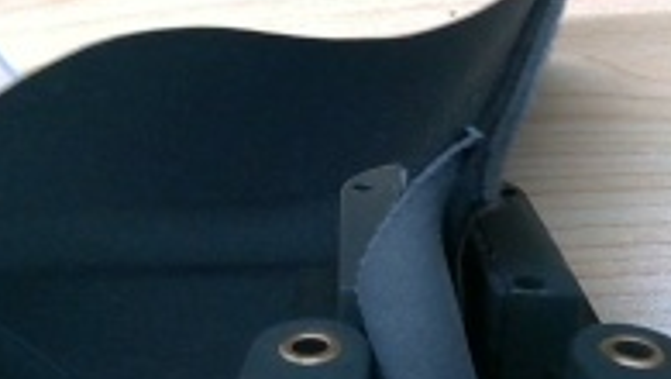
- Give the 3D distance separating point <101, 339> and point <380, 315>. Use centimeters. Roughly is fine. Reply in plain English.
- The actual distance between point <101, 339> and point <380, 315> is close to 12 cm.
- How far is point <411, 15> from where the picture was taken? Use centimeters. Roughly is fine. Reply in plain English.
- The image puts point <411, 15> at a depth of 23 cm.
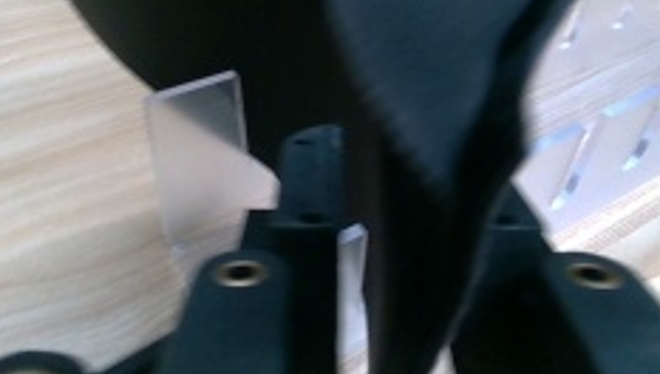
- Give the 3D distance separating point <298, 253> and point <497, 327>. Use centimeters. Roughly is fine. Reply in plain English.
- The actual distance between point <298, 253> and point <497, 327> is close to 3 cm.
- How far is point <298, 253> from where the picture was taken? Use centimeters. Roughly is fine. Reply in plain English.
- The image puts point <298, 253> at a depth of 8 cm.
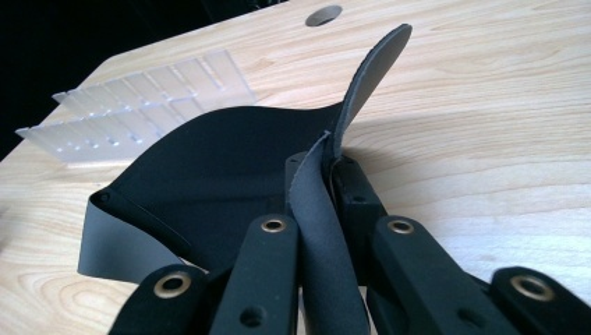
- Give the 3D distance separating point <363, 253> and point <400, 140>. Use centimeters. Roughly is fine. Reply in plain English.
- The actual distance between point <363, 253> and point <400, 140> is close to 15 cm.
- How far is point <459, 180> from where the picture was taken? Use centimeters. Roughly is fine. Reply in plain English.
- The image puts point <459, 180> at a depth of 18 cm.
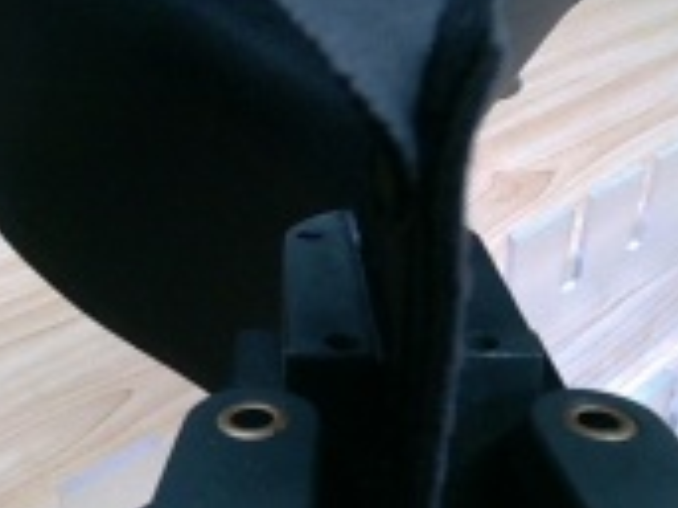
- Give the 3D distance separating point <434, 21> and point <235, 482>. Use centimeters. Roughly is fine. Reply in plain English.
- The actual distance between point <434, 21> and point <235, 482> is close to 4 cm.
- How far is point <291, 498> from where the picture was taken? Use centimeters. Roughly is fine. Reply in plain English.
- The image puts point <291, 498> at a depth of 7 cm.
